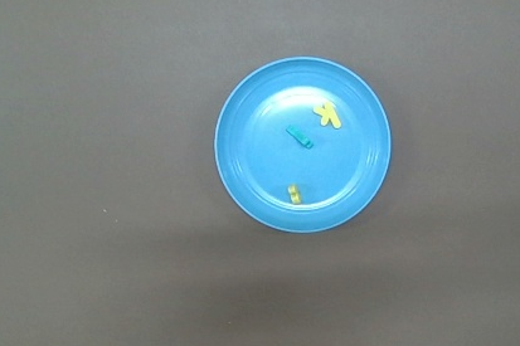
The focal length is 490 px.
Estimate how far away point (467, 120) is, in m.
0.570
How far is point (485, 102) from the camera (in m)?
0.568
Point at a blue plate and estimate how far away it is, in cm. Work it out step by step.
Location: (300, 173)
Edge pixels: (215, 144), (390, 144)
Span in the image = 390 − 215 = 175 px
Real span ≈ 19.6 cm
Distance = focal length × real span / span in the image = 490 × 19.6 / 175 = 54.9 cm
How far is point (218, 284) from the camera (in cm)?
59.1
